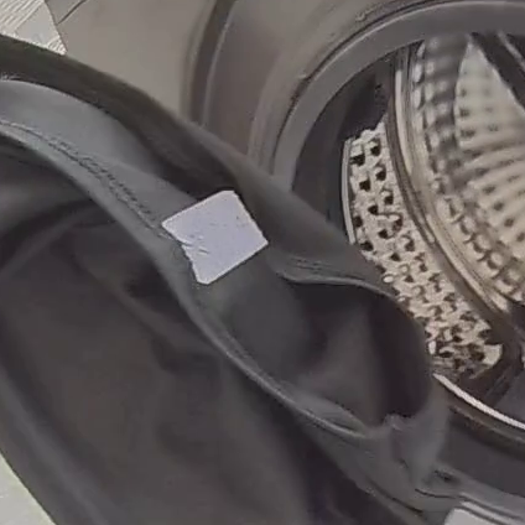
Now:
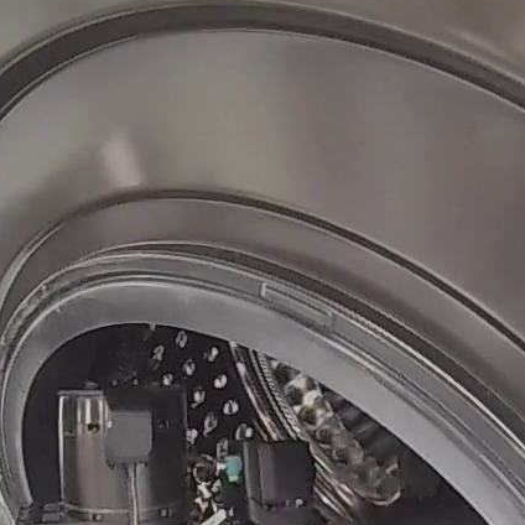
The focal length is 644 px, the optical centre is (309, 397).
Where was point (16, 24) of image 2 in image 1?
out of view
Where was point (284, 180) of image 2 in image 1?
out of view
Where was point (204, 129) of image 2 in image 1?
out of view
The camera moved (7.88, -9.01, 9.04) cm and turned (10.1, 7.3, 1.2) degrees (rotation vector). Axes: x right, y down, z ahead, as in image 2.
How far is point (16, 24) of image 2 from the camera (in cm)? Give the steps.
Match in image 1: out of view, so can't triangulate
Depth by eye ≈ 15.9 cm
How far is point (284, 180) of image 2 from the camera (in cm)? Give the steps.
Match in image 1: out of view, so can't triangulate
Depth by eye ≈ 15.1 cm
